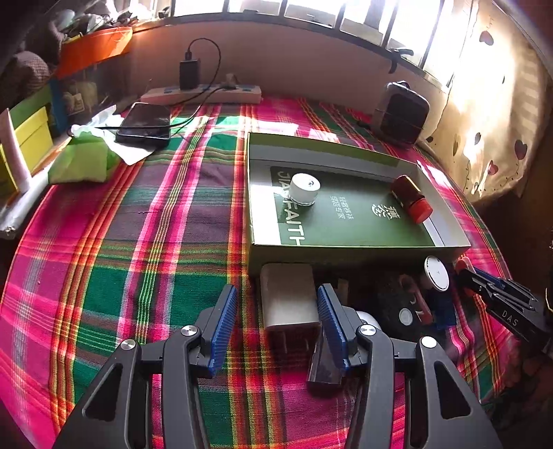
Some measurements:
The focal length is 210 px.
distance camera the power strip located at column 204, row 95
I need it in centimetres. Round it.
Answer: 34 cm.
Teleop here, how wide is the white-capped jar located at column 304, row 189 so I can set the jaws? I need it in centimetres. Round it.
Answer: That'd be about 3 cm.
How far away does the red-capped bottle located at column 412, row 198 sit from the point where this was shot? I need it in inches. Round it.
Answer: Somewhere near 8 in.
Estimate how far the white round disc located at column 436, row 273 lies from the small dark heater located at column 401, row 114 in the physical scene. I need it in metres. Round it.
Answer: 0.36 m or so.
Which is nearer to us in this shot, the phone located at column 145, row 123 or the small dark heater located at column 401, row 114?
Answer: The phone, it seems.
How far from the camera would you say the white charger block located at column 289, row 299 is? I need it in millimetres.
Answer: It's about 121 mm away.
